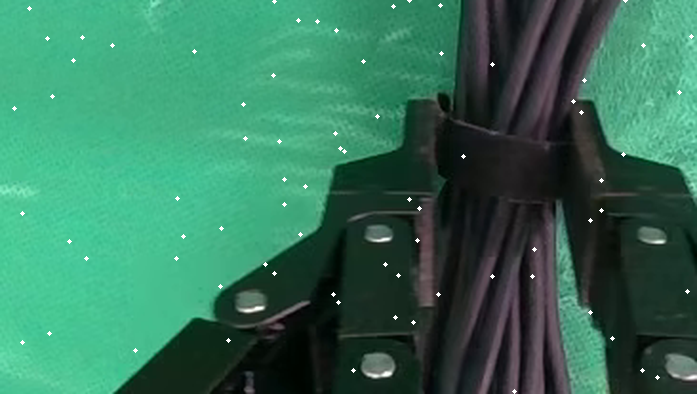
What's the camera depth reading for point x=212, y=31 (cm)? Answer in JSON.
{"answer_cm": 17.5}
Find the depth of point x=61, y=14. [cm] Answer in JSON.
{"answer_cm": 18.0}
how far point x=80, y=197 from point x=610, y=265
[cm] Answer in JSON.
{"answer_cm": 11.9}
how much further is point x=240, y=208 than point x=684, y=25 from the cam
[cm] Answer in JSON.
{"answer_cm": 2.5}
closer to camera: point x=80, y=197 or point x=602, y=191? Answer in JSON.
{"answer": "point x=602, y=191"}
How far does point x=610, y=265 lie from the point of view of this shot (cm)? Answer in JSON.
{"answer_cm": 11.8}
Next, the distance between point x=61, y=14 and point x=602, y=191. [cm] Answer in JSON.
{"answer_cm": 11.9}
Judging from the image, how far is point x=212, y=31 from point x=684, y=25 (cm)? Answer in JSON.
{"answer_cm": 9.7}
